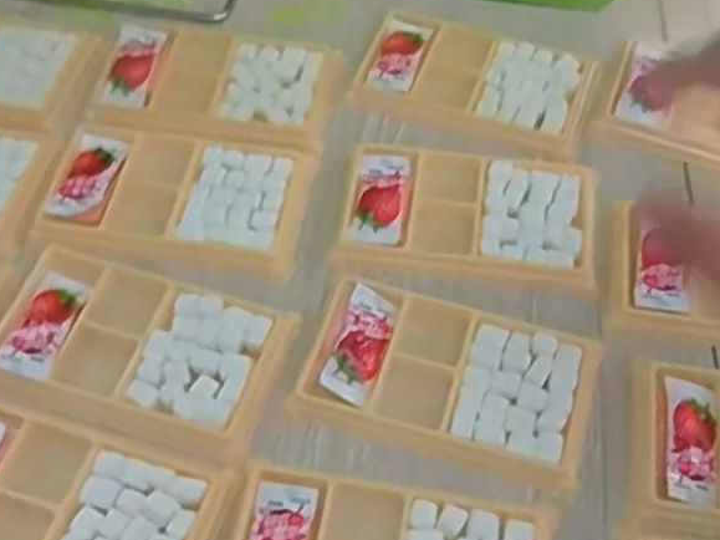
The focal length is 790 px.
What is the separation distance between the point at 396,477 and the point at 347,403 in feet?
0.13

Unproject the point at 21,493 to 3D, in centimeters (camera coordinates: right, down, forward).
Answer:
(-14.8, 9.8, 35.2)

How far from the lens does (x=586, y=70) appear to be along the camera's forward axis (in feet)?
1.53

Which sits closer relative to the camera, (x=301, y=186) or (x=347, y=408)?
(x=347, y=408)

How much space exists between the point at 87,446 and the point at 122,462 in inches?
0.70

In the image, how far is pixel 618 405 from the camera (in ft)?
1.21

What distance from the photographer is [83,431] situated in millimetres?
363

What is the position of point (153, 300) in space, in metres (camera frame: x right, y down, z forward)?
(-0.101, 0.015, 0.396)

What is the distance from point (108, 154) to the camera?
451mm

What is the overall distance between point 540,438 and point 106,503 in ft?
0.64

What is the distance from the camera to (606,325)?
1.275ft

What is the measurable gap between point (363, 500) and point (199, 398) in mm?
91

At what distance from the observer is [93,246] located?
415 millimetres

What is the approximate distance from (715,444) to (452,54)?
265mm

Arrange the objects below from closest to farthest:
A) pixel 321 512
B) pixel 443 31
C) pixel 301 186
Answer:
pixel 321 512 → pixel 301 186 → pixel 443 31

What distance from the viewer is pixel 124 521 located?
344mm

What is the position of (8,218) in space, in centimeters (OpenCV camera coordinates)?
(-18.4, -2.7, 42.8)

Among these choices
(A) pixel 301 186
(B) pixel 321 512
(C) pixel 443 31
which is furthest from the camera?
(C) pixel 443 31

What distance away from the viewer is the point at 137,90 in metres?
0.47

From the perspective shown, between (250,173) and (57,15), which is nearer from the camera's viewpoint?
(250,173)

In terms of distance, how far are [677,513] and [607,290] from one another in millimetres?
114

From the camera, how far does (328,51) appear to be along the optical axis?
484mm

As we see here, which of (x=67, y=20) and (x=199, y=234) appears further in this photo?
(x=67, y=20)
